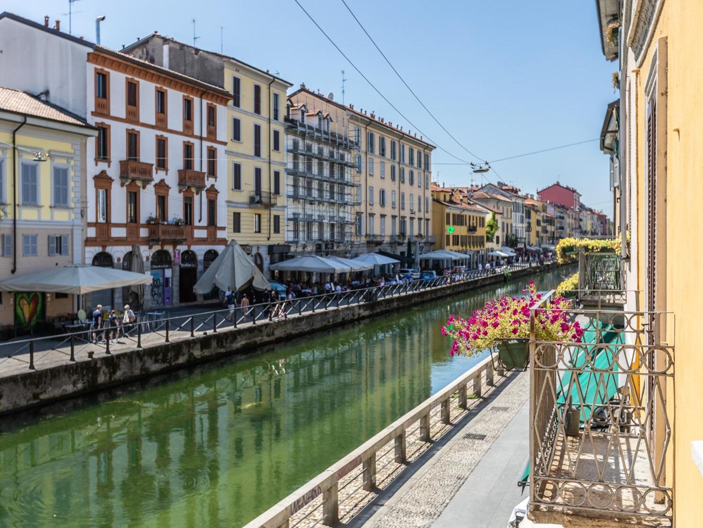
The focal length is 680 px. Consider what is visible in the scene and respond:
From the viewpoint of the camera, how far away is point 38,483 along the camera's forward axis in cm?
1190

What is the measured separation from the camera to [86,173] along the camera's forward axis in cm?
2564

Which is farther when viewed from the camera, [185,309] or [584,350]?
[185,309]

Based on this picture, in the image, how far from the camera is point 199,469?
1255cm

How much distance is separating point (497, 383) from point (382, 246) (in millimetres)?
38776

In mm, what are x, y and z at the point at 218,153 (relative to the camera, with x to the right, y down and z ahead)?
(-6726, -5568, 33933)

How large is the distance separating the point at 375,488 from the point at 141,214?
22209mm

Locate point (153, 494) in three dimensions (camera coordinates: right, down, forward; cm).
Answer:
(-332, 386, 1127)

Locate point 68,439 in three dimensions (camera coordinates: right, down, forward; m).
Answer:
(-6.04, 3.74, 14.31)

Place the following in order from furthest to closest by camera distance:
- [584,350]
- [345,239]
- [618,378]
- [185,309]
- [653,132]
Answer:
[345,239] → [185,309] → [618,378] → [653,132] → [584,350]

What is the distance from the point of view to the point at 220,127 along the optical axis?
3403cm

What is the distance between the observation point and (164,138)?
99.3 feet

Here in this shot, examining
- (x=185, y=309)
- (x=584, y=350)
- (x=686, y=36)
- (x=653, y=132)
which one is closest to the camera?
(x=686, y=36)

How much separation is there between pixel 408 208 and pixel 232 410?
4533 centimetres

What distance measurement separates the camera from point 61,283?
20481mm

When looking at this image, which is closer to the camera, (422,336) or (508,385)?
(508,385)

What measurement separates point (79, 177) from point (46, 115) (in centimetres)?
258

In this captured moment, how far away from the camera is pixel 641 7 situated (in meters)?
5.32

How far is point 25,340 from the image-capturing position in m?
16.0

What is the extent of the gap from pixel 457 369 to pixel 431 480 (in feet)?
45.2

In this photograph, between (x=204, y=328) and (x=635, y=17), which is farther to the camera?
(x=204, y=328)

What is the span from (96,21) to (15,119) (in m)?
9.75

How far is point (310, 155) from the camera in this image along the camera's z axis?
4308 centimetres
